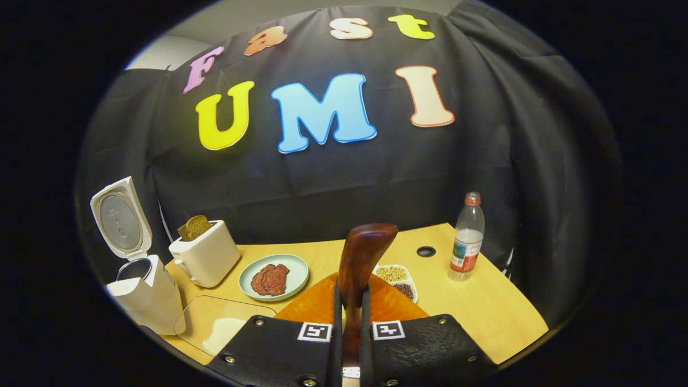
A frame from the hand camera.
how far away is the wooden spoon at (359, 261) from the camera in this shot 9.1 centimetres.
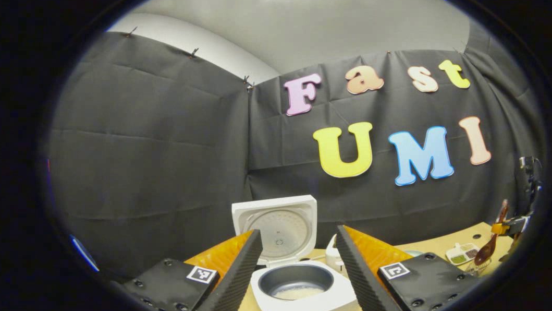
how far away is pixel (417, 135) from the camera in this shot 60.6 centimetres.
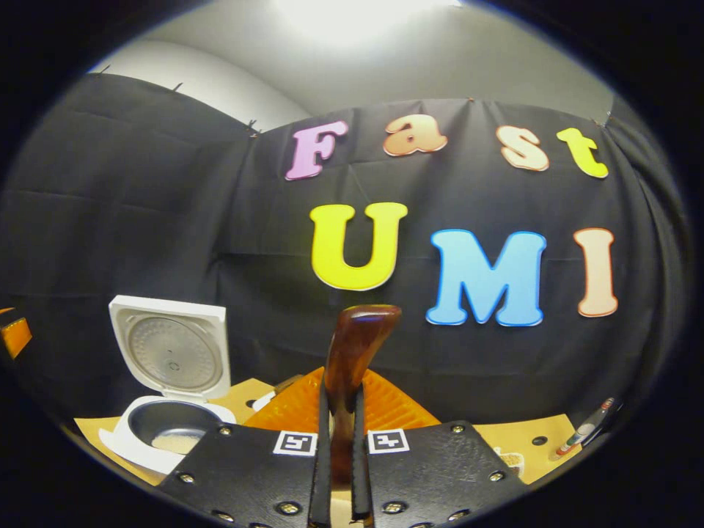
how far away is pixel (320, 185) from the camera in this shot 82.0 centimetres.
